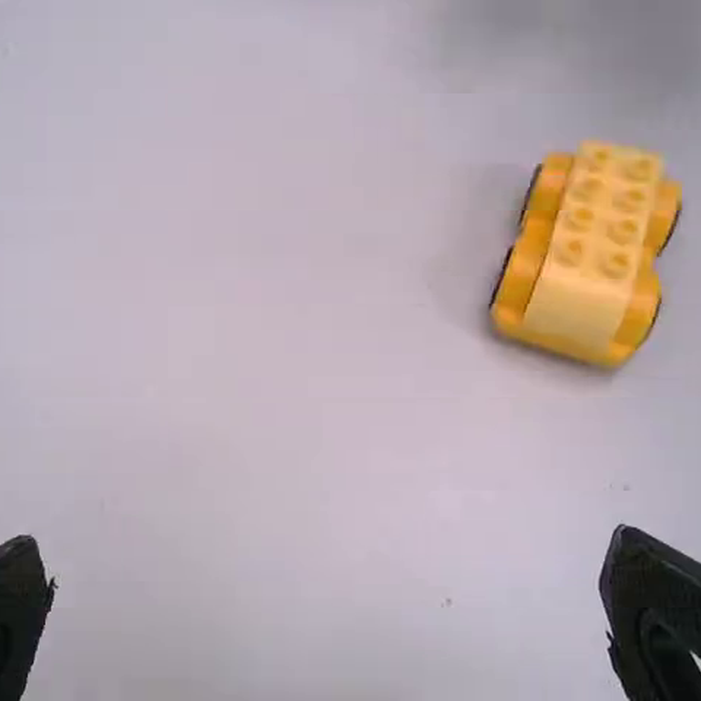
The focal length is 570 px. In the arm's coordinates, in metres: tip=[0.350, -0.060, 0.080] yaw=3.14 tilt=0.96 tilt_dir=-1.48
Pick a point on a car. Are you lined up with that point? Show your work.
Car: pixel (584, 249)
Going straight down, the gripper lands at: (369, 616)
Offset right in the image ≈ 0.088 m
Offset up in the image ≈ 0.120 m
Image right, in the arm's axes = (cos(yaw), sin(yaw)) = (cos(3.14), sin(3.14)) = (-1.000, 0.002)
Image up, in the arm's axes = (-sin(yaw), cos(yaw)) = (-0.002, -1.000)
Move = offset right × image right + offset up × image up = 0.088 × (-1.000, 0.002) + 0.120 × (-0.002, -1.000) = (-0.088, -0.120) m
New position = tip + move = (0.350, -0.060) + (-0.088, -0.120) = (0.262, -0.180) m
Distance to move = √((-0.088)² + (-0.120)²) = 0.149 m
Lined up (within 0.02 m)? 0.149 ≥ 0.02, so no
